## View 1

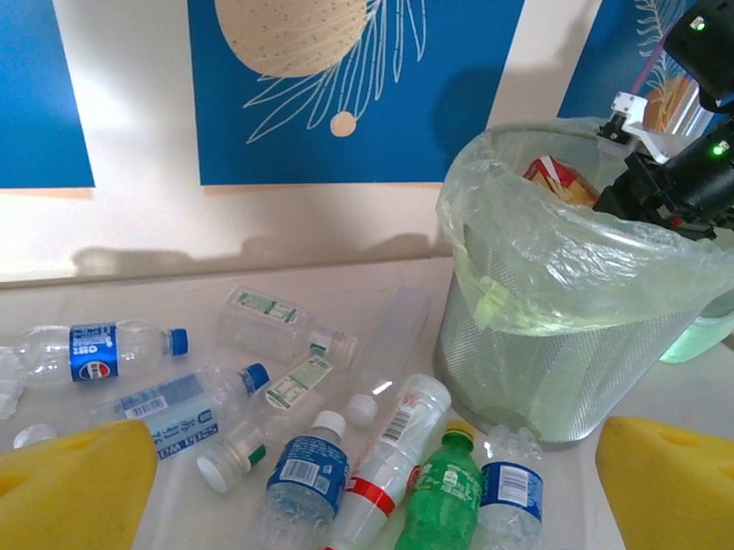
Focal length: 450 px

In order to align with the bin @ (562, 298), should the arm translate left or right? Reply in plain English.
Right, no doubt.
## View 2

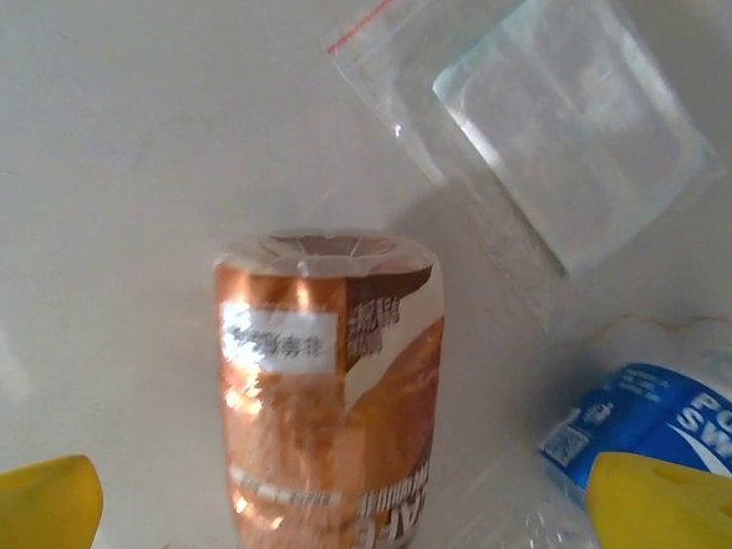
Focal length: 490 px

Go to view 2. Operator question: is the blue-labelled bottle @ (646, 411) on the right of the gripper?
yep
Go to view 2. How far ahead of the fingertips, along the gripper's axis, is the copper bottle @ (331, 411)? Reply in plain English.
The copper bottle @ (331, 411): 0.6 inches.
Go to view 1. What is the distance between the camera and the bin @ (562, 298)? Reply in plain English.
13.7 inches, roughly.
